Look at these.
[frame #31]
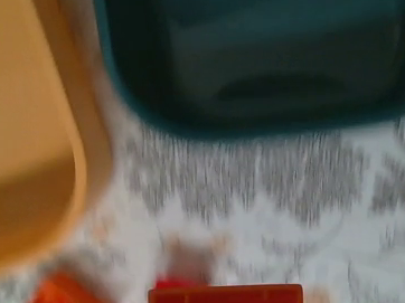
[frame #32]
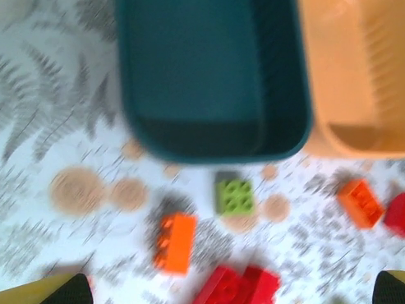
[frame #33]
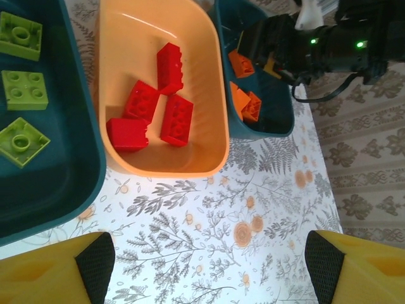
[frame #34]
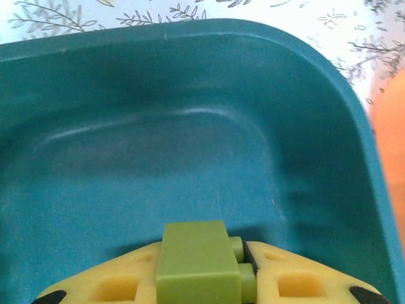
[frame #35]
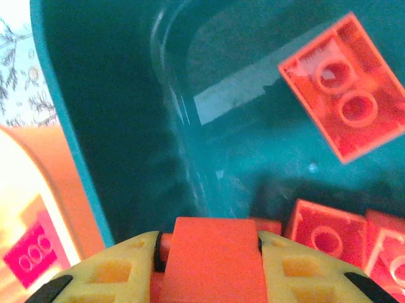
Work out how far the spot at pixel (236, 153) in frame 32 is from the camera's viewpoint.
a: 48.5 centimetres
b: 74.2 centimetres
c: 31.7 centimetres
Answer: c
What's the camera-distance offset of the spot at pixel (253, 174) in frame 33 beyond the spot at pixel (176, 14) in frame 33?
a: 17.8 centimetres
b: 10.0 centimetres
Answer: b
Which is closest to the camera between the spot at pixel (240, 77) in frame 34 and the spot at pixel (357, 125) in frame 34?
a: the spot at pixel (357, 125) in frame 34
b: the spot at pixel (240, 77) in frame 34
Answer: a
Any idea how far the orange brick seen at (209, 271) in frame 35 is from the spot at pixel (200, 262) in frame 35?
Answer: 0.4 centimetres
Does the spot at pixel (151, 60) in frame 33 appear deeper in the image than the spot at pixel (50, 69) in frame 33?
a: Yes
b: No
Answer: a
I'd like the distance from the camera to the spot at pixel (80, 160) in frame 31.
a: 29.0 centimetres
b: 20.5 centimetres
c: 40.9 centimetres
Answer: b
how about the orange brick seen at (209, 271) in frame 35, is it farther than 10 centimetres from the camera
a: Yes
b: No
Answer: b
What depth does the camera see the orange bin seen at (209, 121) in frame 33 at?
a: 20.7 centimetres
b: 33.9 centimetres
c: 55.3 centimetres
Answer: b
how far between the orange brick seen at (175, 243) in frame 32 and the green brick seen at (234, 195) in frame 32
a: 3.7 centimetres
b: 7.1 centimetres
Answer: b
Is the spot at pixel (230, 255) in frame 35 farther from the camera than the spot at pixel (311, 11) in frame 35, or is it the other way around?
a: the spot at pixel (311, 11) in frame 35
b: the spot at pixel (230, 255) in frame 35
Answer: a
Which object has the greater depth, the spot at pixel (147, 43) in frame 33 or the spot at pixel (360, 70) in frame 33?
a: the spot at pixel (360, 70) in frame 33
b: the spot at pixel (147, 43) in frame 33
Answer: b
